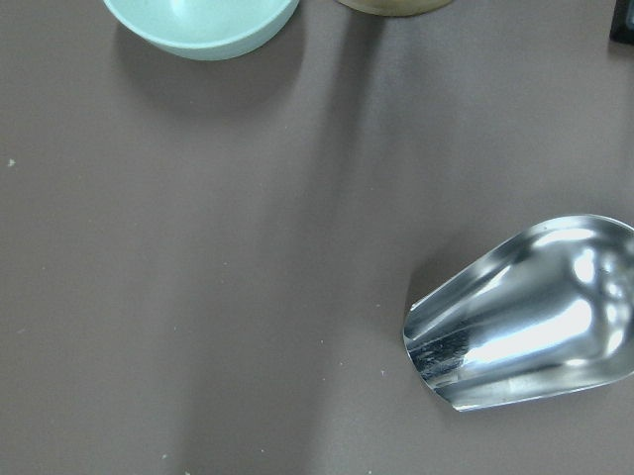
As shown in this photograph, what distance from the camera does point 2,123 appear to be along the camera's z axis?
0.325m

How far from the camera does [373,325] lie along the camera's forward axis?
0.980ft

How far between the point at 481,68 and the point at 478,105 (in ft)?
0.084

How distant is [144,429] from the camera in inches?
11.87

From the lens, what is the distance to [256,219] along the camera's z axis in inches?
12.16

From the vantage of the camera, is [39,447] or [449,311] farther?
[39,447]

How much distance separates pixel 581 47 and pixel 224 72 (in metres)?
0.242

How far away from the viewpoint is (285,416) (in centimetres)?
29.7

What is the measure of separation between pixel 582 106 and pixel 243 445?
31.5 cm

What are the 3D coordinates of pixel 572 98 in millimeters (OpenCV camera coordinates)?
(168, -91, 303)

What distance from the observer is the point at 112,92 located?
32.2cm

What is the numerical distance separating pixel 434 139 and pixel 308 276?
0.125 meters

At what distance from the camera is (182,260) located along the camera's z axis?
1.015 feet

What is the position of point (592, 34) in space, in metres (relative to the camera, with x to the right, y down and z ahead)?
(0.184, -0.136, 0.306)

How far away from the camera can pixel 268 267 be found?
30.6 centimetres

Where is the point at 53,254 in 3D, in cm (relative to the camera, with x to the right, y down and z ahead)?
(-18.2, 1.3, 31.5)

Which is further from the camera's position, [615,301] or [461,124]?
[461,124]

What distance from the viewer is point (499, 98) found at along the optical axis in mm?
306

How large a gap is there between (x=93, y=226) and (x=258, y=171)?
0.392ft

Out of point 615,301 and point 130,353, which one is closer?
point 615,301

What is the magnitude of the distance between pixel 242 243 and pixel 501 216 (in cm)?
17.2
